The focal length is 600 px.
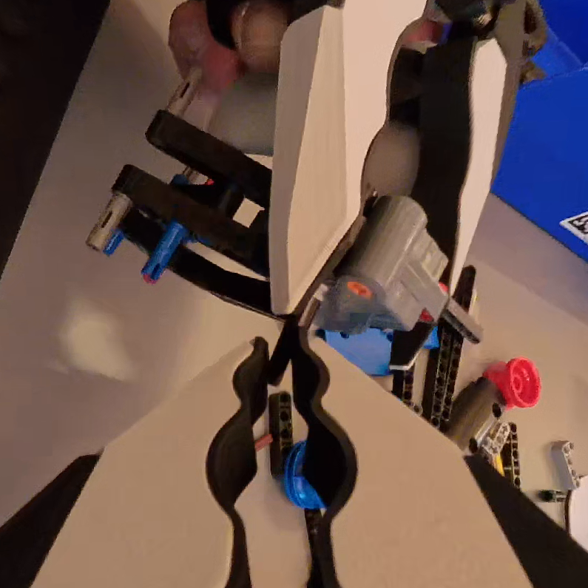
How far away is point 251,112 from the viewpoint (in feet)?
0.536

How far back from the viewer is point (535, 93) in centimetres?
32.7

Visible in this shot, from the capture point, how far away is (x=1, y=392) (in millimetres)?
200

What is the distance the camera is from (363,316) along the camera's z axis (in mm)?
147

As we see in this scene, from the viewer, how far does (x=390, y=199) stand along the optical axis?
14.8cm

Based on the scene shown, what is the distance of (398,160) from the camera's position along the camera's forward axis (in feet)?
0.635
